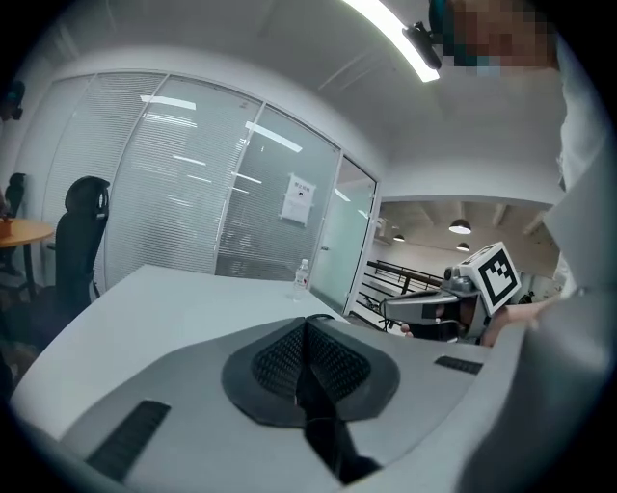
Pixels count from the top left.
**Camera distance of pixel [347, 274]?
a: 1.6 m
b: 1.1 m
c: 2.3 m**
c

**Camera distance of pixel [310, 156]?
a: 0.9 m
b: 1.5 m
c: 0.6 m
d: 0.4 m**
b

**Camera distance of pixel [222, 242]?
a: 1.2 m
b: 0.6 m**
a

